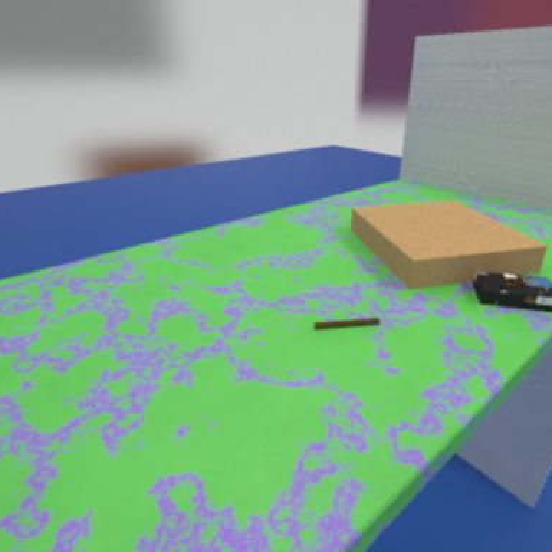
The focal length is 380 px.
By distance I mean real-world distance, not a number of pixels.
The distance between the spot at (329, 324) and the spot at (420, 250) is 6.7 in.
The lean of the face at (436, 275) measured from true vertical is 0°.
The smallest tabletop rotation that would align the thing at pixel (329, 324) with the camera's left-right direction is 4°.
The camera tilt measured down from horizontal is 27°.
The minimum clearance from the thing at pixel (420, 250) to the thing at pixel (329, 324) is 3.5 in.
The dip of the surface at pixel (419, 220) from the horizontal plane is 0°.
